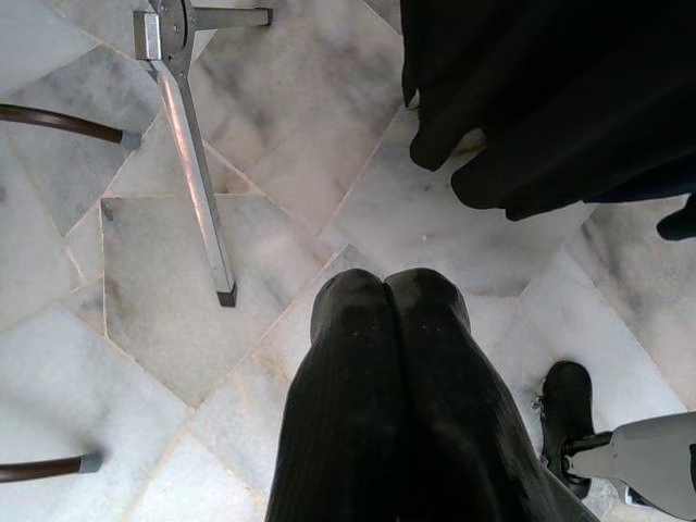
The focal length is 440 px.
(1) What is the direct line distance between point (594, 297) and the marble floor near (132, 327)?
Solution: Around 0.705 meters
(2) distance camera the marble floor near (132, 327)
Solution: Around 0.653 meters
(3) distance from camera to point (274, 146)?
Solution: Around 0.688 meters
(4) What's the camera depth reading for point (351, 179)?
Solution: Around 0.687 meters
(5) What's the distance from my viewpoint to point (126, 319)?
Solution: Around 0.654 meters
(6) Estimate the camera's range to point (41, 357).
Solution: Around 0.644 meters
